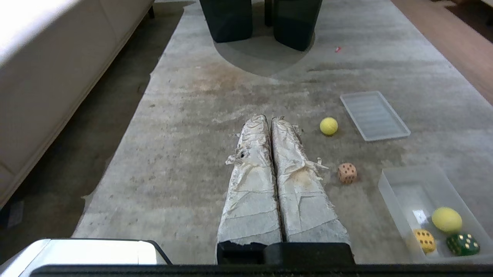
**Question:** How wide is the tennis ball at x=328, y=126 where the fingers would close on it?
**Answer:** around 69 mm

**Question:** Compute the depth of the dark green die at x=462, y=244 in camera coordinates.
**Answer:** around 631 mm

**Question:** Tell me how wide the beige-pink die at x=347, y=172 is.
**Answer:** around 61 mm

